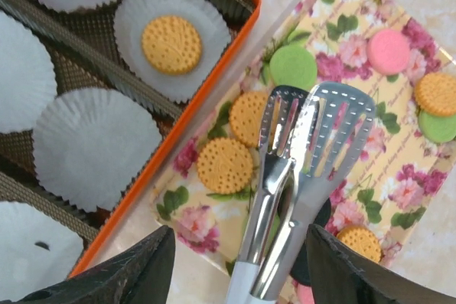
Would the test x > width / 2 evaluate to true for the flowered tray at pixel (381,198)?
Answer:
yes
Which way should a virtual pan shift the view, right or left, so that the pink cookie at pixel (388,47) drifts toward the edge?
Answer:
left
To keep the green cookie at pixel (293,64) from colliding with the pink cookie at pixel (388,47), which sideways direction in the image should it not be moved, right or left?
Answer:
right
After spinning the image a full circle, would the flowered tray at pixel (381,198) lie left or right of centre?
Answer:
right
